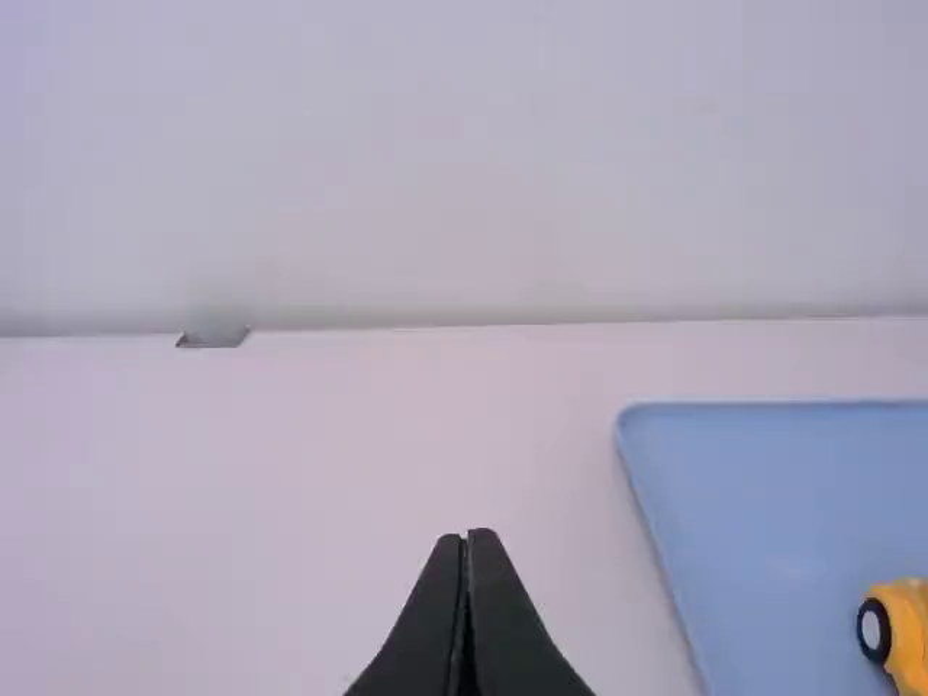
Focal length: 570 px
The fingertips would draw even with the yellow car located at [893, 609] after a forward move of 12 cm.
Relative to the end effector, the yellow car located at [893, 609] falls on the right.
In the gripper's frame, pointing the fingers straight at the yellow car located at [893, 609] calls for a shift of 20 cm to the right and 16 cm down.
